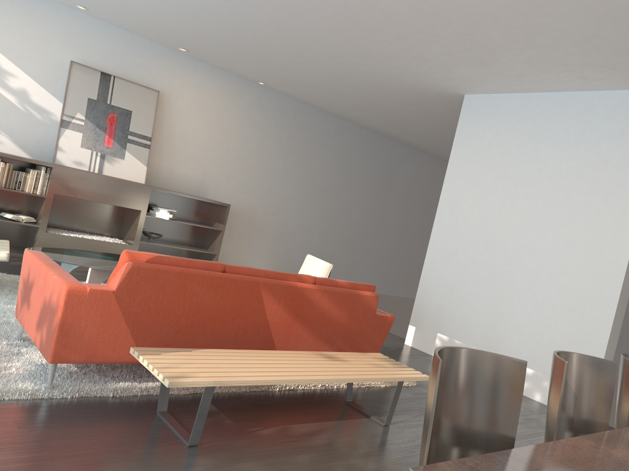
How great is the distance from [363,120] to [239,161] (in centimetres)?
241

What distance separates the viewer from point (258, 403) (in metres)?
3.54

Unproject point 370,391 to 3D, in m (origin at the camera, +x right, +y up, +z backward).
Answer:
(0.45, -1.30, -4.39)

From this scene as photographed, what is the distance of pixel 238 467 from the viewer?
104 inches

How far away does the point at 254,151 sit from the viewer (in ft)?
29.5

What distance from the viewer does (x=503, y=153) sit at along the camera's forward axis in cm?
612

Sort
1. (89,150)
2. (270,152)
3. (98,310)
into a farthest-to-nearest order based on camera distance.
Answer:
(270,152)
(89,150)
(98,310)

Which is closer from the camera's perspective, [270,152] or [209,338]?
[209,338]

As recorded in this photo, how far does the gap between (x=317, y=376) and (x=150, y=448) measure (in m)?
1.02

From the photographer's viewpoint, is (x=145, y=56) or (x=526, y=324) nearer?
(x=526, y=324)

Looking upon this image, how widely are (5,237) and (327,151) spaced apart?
540 cm

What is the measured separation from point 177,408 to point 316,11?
12.2 feet

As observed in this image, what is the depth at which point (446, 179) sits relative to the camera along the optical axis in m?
6.65

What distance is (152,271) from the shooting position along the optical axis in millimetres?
3037

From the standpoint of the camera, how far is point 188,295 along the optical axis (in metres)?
3.23

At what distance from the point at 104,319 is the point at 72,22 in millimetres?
5447

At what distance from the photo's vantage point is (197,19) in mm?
6172

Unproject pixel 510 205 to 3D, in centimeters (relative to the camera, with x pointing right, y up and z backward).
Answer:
(214, 28, -595)

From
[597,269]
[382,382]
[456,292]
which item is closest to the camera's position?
[382,382]

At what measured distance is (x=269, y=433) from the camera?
312cm

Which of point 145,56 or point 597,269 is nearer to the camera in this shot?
point 597,269

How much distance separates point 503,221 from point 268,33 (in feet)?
10.9

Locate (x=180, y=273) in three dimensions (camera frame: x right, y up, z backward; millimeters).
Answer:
(-772, -249, -3147)
